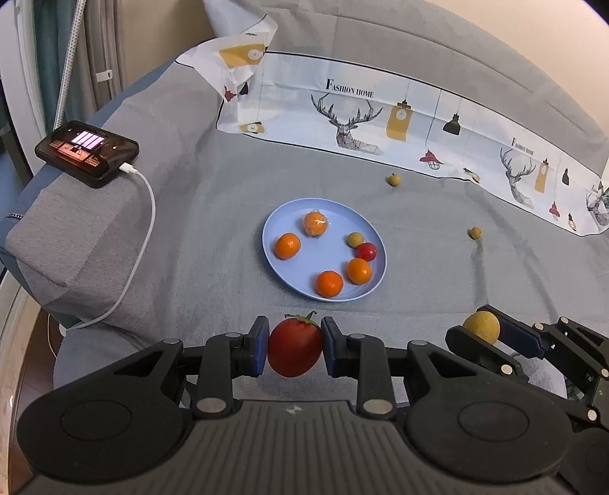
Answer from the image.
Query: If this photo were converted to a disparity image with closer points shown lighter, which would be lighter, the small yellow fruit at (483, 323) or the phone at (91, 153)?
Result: the small yellow fruit
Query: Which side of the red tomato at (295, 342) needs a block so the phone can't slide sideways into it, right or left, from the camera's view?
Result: left
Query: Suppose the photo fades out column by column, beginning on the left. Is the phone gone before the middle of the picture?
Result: yes
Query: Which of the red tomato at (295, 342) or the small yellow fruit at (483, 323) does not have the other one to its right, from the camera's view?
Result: the small yellow fruit
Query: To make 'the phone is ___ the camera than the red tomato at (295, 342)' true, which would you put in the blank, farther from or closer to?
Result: farther from
